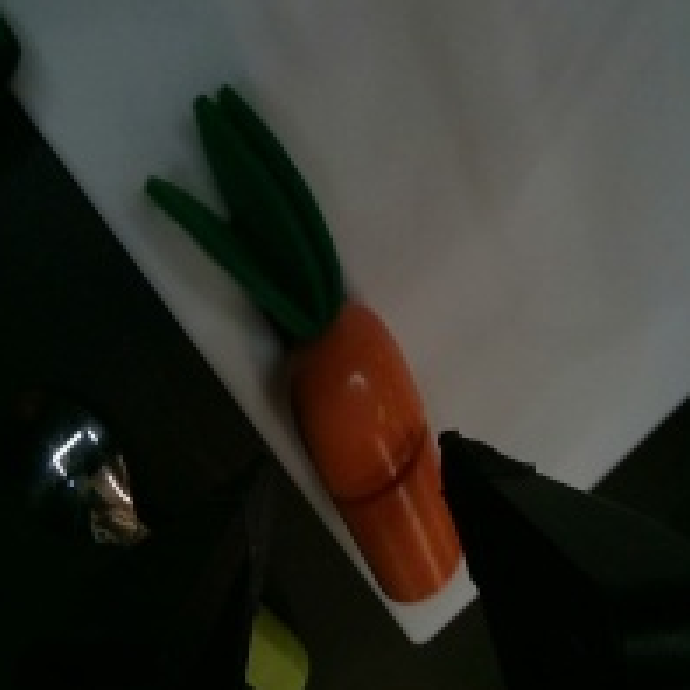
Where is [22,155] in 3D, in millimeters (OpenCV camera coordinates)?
(-76, -33, 131)

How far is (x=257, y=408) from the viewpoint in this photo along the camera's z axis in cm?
17.3

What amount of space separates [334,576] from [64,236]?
0.13 metres

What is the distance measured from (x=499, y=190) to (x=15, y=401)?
148 millimetres

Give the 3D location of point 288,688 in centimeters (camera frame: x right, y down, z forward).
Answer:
(-2.1, 9.8, 20.4)

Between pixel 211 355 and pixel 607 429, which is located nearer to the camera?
pixel 211 355

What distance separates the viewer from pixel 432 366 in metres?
0.19

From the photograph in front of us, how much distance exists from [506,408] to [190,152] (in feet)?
0.43

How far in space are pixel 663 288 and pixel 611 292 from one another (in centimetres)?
2.4

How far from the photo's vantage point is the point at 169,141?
0.14 meters

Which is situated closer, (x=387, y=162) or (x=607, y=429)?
(x=387, y=162)

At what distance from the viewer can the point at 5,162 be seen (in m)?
0.13

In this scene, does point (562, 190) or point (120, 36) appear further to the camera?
point (562, 190)

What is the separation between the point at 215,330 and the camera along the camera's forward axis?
6.29 inches

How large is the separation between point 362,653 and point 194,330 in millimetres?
139

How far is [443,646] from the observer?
25.0cm

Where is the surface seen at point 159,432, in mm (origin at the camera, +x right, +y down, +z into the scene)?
(-57, 20, 167)

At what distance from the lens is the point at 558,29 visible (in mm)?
158

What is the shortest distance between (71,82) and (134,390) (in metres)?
0.06

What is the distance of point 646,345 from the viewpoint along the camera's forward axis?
0.21 metres

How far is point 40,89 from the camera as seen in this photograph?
0.417ft
